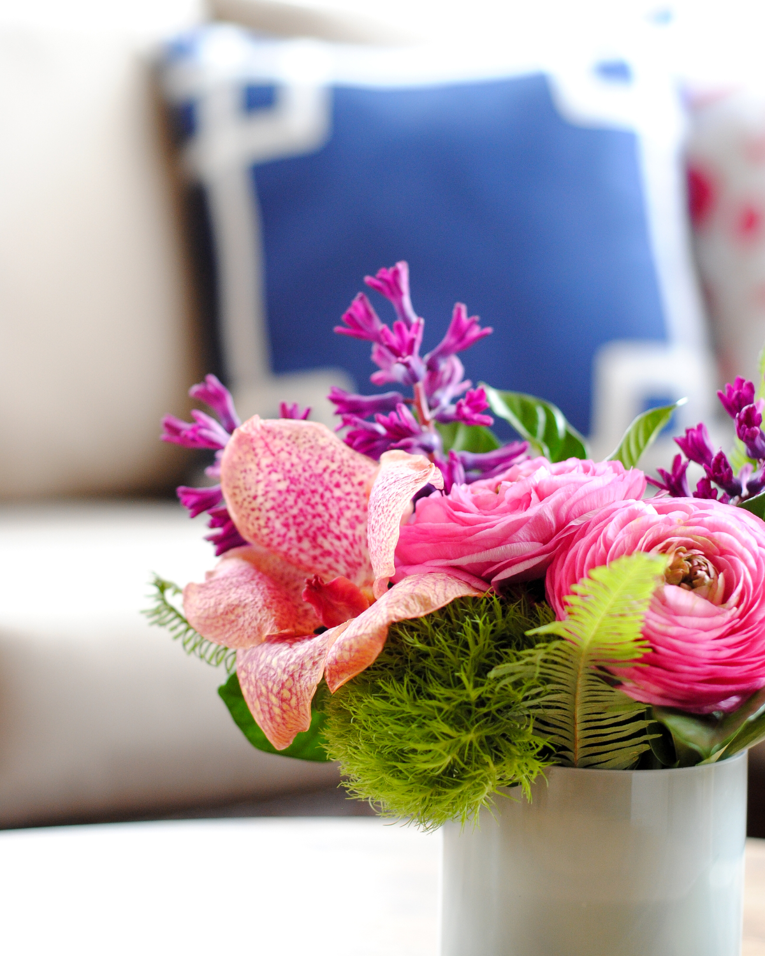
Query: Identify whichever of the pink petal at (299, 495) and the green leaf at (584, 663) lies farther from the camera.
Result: pink petal
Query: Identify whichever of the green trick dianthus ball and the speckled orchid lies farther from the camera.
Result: speckled orchid
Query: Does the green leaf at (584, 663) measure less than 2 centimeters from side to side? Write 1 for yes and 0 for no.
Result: 0
